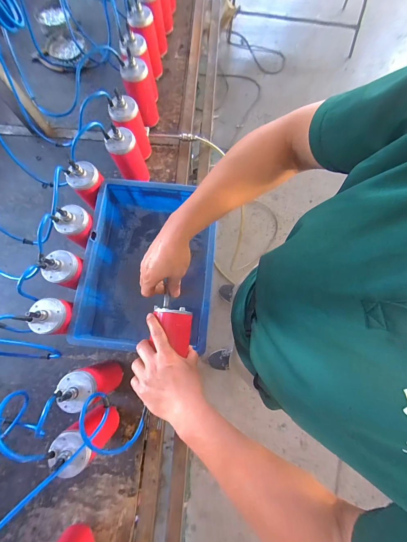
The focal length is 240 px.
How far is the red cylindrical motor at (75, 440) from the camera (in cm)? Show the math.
Endpoints: (51, 469), (114, 406)
Real span ≈ 19.1 cm
Apparent span = √((114 - 51)² + (469 - 406)²) = 89 px
Depth = focal length × real span / apparent span = 240 × 19.1 / 89 = 51.5 cm
